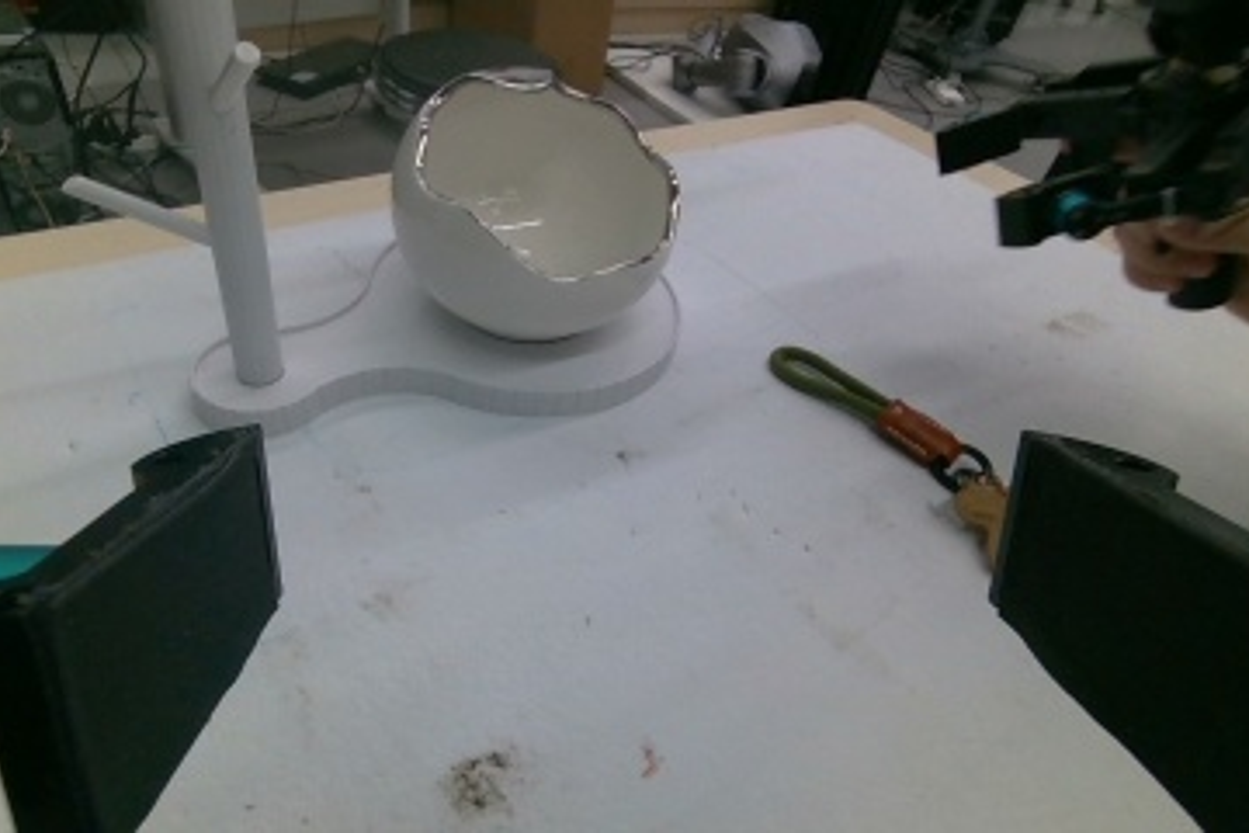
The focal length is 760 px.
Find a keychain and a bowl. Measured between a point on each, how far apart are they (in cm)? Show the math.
Keychain: at (806, 373), depth ≈ 40.1 cm
Bowl: at (536, 196), depth ≈ 40.3 cm
Difference in the image plane ≈ 17.2 cm
Depth difference = 40.3 - 40.1 = 0.2 cm
Distance = √(difference in the image plane² + depth difference²) = √(17.2² + 0.2²) = 17.2 cm
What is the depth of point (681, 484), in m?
0.339
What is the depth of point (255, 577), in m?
0.077
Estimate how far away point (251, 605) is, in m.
0.077
